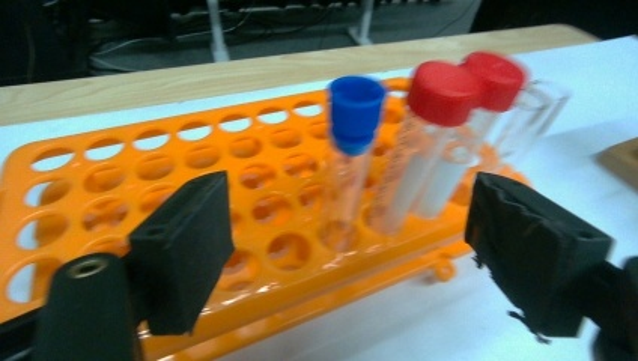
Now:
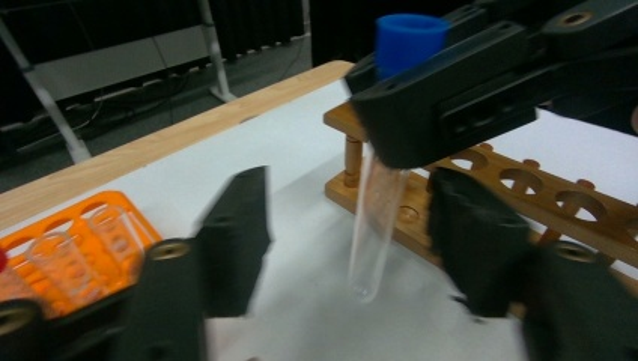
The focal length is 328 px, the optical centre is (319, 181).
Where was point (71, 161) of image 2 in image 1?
[212, 60]
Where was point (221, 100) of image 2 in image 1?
[356, 42]
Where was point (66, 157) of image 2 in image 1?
[209, 56]
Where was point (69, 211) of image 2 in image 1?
hidden
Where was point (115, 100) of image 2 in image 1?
[258, 14]
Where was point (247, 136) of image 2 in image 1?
hidden
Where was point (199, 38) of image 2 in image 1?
out of view
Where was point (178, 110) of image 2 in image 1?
[313, 41]
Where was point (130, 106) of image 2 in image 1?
[270, 24]
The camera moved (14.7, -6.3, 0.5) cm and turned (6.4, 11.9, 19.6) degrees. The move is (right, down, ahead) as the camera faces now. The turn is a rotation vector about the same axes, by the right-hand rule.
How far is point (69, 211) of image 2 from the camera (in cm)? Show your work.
In image 1: hidden, so can't triangulate
Depth by eye ≈ 22.8 cm
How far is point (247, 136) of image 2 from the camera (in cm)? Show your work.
In image 1: hidden, so can't triangulate
Depth by eye ≈ 38.5 cm
